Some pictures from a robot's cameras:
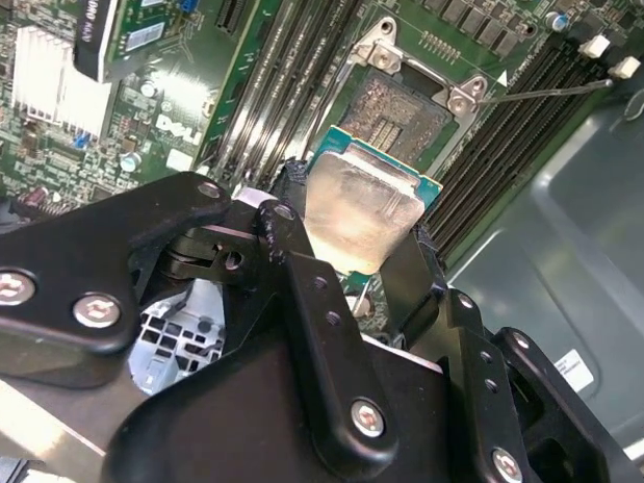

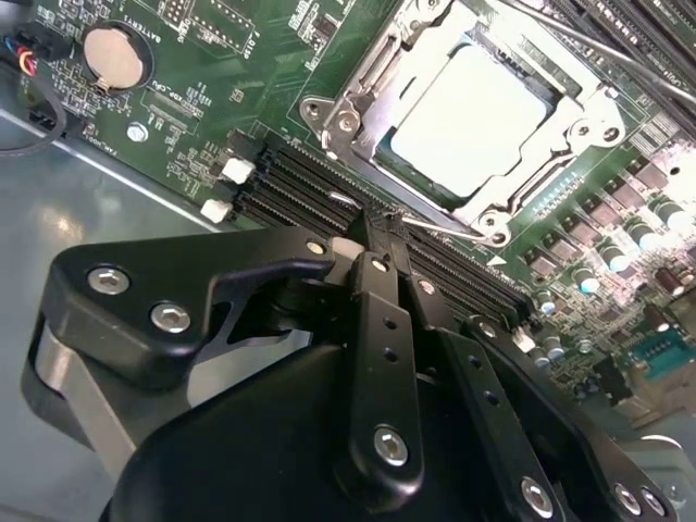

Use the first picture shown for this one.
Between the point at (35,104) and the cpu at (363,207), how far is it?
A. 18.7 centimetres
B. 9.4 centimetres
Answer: A
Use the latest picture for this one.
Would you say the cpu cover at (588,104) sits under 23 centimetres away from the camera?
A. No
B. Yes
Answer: B
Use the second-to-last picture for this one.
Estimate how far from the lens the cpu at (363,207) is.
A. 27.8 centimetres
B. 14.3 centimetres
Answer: B
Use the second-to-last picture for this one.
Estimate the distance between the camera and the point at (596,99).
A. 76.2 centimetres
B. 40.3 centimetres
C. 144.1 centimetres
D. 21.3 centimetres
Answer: D
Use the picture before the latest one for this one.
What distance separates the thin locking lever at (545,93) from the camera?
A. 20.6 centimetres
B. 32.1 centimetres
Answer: A
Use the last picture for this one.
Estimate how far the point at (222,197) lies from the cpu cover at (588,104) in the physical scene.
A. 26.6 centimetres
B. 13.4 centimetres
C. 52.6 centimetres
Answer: B
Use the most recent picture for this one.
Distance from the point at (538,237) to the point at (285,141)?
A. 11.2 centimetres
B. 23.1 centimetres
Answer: A
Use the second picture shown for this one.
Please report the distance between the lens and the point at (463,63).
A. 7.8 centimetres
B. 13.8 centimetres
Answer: B
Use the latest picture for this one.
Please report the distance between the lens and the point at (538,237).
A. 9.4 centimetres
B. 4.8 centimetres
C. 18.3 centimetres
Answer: C
